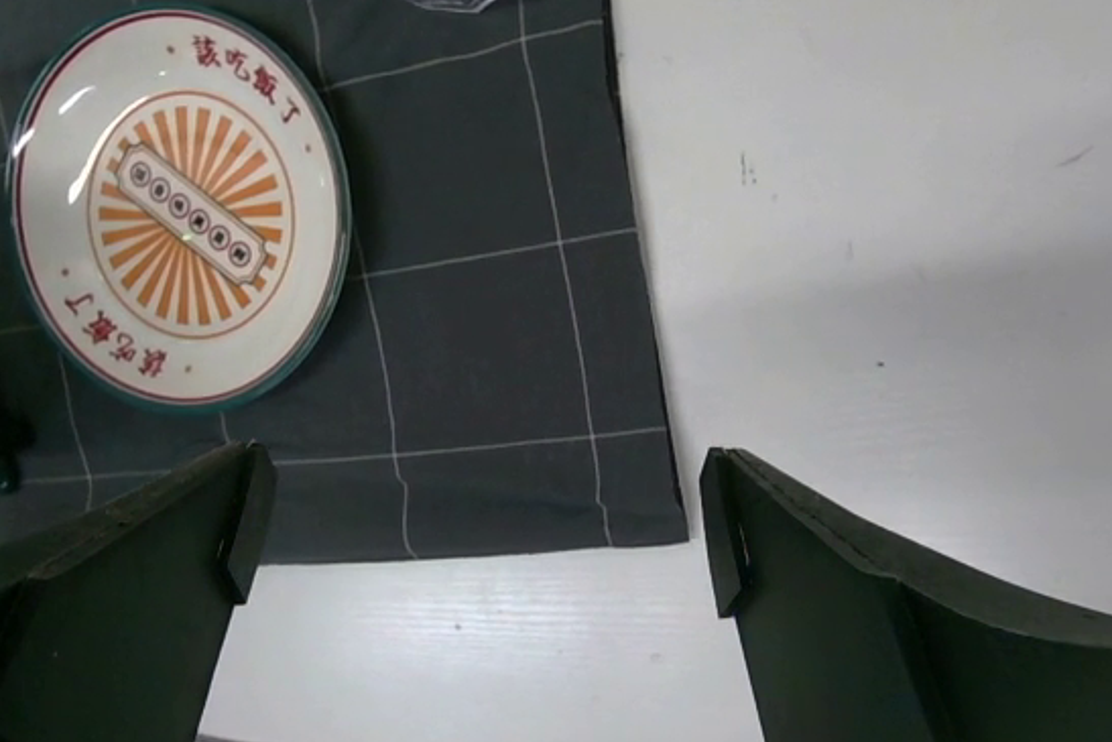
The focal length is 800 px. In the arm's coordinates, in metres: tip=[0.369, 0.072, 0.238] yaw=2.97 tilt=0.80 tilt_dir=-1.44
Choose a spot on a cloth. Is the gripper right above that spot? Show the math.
Cloth: pixel (470, 409)
Going straight down, the gripper lands at: (644, 353)
Offset right in the image ≈ -0.082 m
Offset up in the image ≈ -0.030 m
Image right, in the arm's axes = (cos(yaw), sin(yaw)) = (cos(2.97), sin(2.97)) = (-0.985, 0.171)
Image up, in the arm's axes = (-sin(yaw), cos(yaw)) = (-0.171, -0.985)
Move = offset right × image right + offset up × image up = -0.082 × (-0.985, 0.171) + (-0.030) × (-0.171, -0.985) = (0.086, 0.016) m
Target = tip + move = (0.369, 0.072) + (0.086, 0.016) = (0.455, 0.088) m
Distance to move = √(0.086² + 0.016²) = 0.087 m
Lined up (within 0.02 m)? 0.087 ≥ 0.02, so no
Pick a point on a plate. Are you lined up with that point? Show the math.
Plate: pixel (181, 220)
Going straight down, the gripper lands at: (644, 353)
Offset right in the image ≈ -0.238 m
Offset up in the image ≈ 0.060 m
Image right, in the arm's axes = (cos(yaw), sin(yaw)) = (cos(2.97), sin(2.97)) = (-0.985, 0.171)
Image up, in the arm's axes = (-sin(yaw), cos(yaw)) = (-0.171, -0.985)
Move = offset right × image right + offset up × image up = -0.238 × (-0.985, 0.171) + 0.060 × (-0.171, -0.985) = (0.224, -0.100) m
Target = tip + move = (0.369, 0.072) + (0.224, -0.100) = (0.593, -0.028) m
Distance to move = √(0.224² + (-0.100)²) = 0.245 m
Lined up (within 0.02 m)? 0.245 ≥ 0.02, so no
